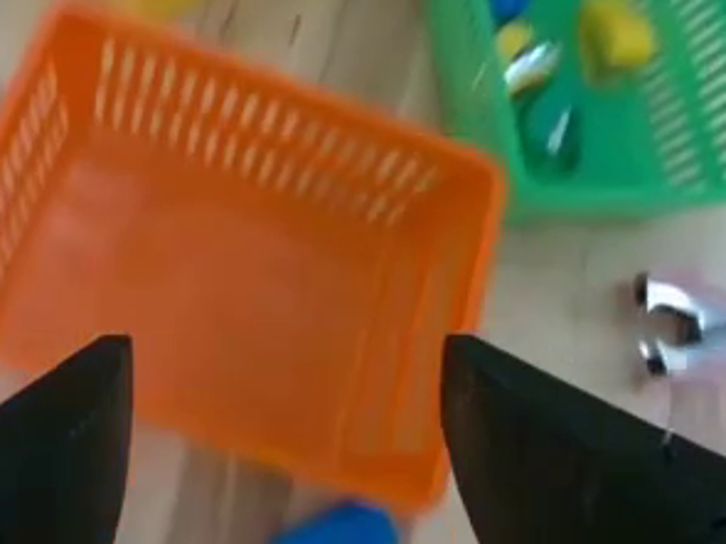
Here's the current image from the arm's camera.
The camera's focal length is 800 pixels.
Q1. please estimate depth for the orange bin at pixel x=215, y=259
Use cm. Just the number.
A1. 27.8

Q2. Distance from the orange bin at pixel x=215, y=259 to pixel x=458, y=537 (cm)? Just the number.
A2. 12.5

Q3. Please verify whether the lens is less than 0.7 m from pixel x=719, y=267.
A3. yes

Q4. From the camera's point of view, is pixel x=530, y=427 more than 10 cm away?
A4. no

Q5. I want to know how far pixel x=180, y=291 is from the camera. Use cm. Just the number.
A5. 27.0

